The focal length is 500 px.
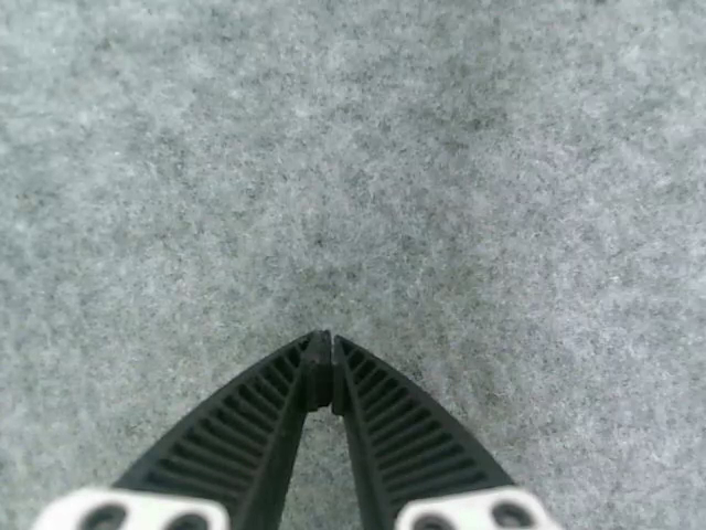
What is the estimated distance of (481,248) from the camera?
0.14 metres

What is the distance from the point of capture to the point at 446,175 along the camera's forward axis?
0.468ft

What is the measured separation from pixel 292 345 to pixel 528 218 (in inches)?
2.98

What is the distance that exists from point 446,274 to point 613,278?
1.90 inches

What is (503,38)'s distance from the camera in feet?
0.48

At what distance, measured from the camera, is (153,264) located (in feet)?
0.45

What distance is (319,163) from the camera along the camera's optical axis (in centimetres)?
14.1

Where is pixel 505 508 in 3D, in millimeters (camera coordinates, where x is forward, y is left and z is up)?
(75, -21, -37)

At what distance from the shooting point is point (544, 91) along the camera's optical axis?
14.7 cm

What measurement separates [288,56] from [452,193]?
2.42 inches

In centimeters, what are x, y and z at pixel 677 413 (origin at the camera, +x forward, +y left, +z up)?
(14.0, -8.8, -4.1)

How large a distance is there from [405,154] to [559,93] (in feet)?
0.16

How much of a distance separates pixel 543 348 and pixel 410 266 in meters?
0.04

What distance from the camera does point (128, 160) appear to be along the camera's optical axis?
138 millimetres

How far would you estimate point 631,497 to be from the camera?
13.7cm

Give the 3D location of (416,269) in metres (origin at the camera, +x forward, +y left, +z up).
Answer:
(0.139, -0.015, -0.001)

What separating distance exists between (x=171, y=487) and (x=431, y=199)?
3.80 inches

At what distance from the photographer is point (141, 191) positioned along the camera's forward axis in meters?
0.14
